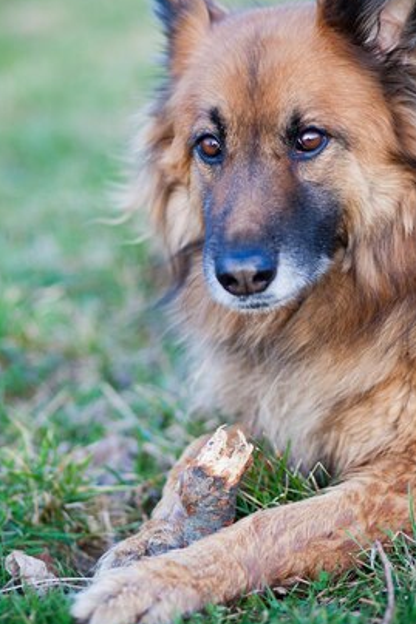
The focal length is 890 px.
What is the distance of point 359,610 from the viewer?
102 inches

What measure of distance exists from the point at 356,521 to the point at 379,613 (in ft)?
1.10

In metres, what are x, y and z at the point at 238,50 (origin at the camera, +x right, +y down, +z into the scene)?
(0.11, -0.93, 3.13)

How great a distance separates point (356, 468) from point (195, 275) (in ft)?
3.24

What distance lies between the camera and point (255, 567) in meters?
2.68

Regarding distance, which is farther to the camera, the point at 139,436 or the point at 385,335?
the point at 139,436

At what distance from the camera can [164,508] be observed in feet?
9.97

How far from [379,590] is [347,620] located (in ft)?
0.54

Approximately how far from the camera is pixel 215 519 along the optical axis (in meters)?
2.85

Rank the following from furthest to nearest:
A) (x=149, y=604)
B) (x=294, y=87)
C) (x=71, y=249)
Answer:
(x=71, y=249) → (x=294, y=87) → (x=149, y=604)

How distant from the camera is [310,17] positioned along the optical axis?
311cm

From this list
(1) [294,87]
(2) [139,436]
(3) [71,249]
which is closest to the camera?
(1) [294,87]

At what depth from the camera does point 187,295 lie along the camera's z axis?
11.6 ft

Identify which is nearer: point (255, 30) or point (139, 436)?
point (255, 30)

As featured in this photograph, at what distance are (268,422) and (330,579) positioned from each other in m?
0.70

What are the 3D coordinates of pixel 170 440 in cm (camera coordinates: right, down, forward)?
(-15, 53, 372)

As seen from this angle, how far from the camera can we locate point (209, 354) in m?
3.50

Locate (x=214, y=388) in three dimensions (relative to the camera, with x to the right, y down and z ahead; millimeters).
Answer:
(24, 297, 3496)

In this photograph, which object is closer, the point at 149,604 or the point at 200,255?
the point at 149,604

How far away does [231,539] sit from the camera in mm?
2698

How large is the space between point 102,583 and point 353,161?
1.55 meters

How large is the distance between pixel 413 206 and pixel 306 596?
130cm

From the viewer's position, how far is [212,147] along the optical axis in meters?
3.19
